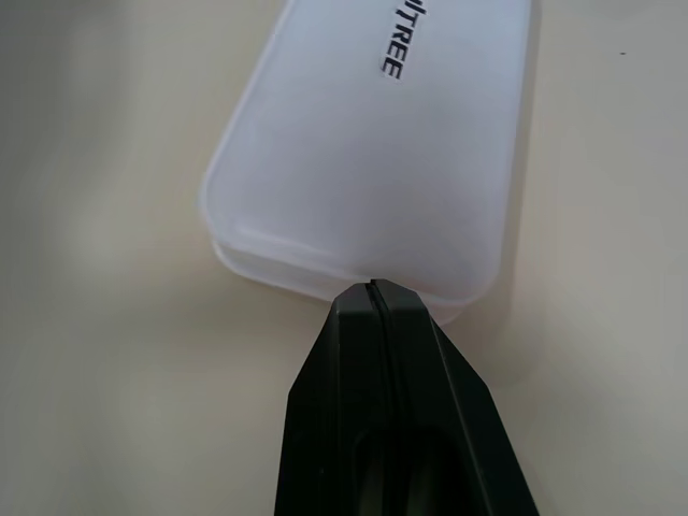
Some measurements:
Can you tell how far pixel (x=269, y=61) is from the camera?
4.6 inches
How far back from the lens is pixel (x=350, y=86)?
4.6 inches
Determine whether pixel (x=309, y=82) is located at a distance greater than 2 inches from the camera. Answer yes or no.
yes
